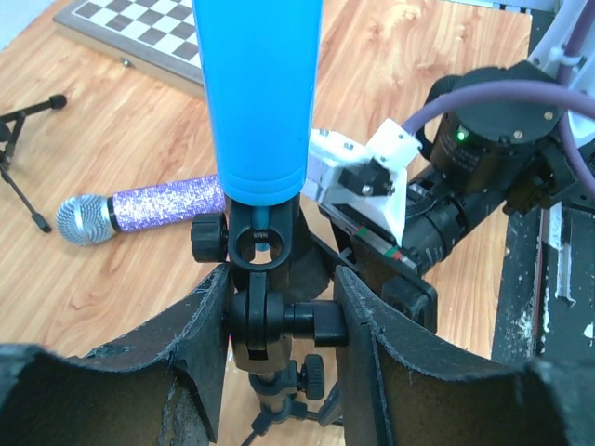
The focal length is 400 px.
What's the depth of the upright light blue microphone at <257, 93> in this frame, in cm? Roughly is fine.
The upright light blue microphone at <257, 93> sits about 11 cm away.
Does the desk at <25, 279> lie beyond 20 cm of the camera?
Yes.
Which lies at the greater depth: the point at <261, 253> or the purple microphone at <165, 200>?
The purple microphone at <165, 200> is further.
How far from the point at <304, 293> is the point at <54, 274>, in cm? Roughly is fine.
It's about 26 cm.
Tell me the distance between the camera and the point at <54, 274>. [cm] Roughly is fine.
39 cm.
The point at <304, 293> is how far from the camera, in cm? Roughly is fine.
The camera is 32 cm from the point at <304, 293>.
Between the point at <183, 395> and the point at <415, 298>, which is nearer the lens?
The point at <183, 395> is closer to the camera.
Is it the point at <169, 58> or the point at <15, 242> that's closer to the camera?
That would be the point at <15, 242>.
